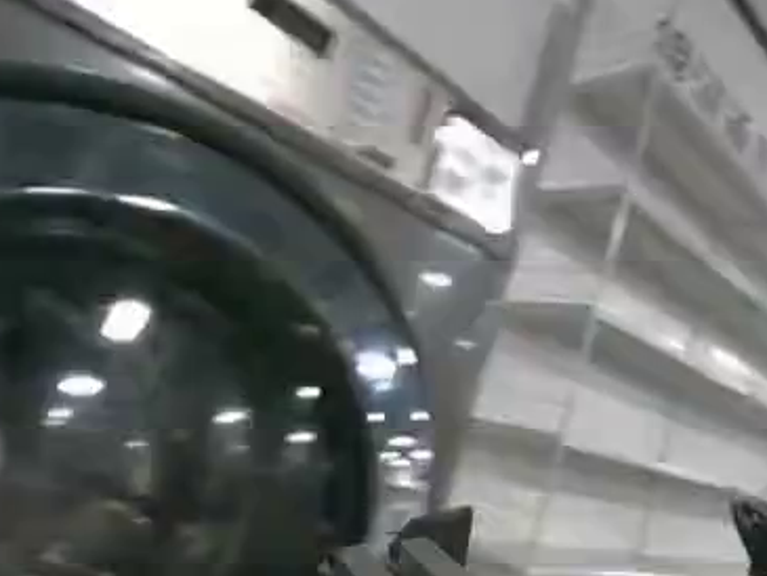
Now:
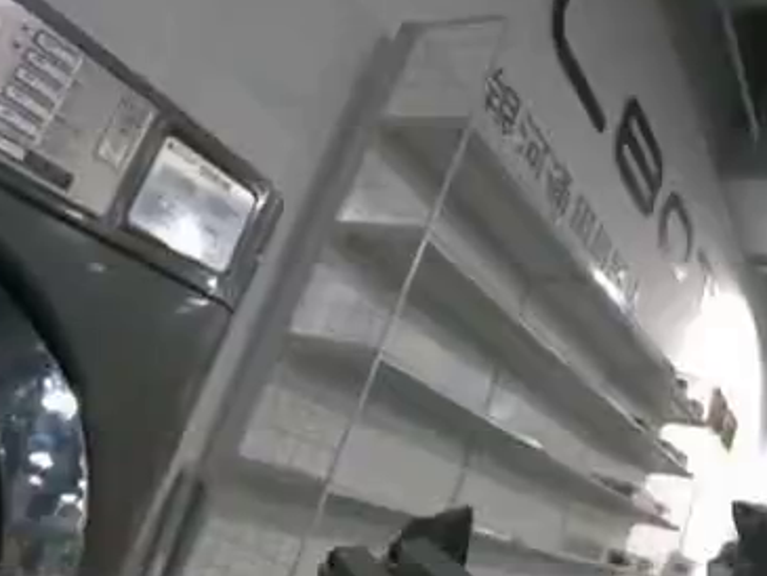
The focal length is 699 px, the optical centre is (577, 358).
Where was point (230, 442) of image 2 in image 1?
[468, 406]
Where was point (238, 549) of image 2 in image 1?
[486, 503]
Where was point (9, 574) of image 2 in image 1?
[383, 502]
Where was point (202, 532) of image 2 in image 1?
[456, 489]
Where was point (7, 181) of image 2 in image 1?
[353, 172]
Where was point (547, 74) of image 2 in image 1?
[716, 12]
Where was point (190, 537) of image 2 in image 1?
[445, 492]
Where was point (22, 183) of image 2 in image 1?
[363, 172]
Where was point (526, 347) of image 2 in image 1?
[724, 294]
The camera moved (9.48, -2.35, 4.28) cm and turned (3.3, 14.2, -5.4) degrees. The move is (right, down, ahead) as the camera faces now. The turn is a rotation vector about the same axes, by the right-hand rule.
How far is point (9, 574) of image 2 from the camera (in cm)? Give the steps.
Match in image 1: (383, 502)
Lens distortion: too large to triangulate
Estimated depth: about 54.5 cm
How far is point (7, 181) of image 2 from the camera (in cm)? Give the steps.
Match in image 1: (353, 172)
Lens distortion: too large to triangulate
Estimated depth: about 50.5 cm
